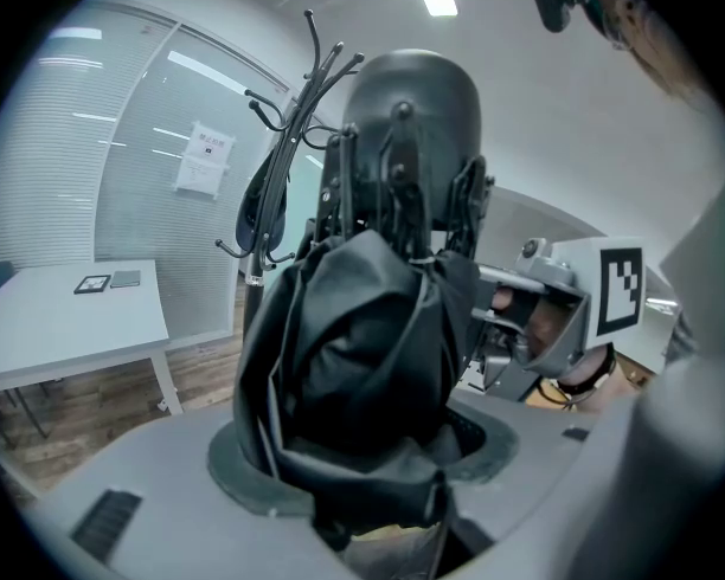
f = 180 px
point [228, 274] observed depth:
4.5 ft
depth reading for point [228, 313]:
4.9 ft
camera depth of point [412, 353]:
0.2 ft
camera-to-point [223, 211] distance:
3.7 ft
